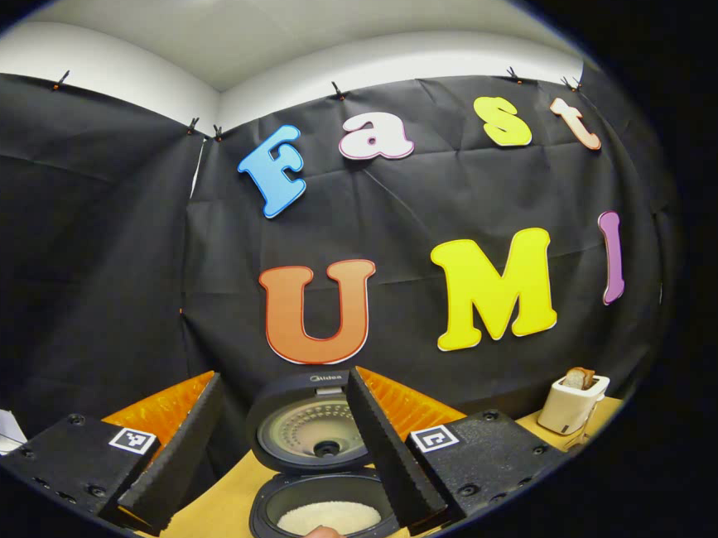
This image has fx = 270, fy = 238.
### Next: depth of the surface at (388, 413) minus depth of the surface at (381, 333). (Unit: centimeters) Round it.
-49 centimetres.

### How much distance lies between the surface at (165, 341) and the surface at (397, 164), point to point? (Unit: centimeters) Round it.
86 centimetres.

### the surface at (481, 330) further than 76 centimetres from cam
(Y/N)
N.

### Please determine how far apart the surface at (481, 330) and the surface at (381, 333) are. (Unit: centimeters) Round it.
24 centimetres.

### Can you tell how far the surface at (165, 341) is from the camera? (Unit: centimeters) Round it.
57 centimetres.

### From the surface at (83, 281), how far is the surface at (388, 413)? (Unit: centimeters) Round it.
75 centimetres.

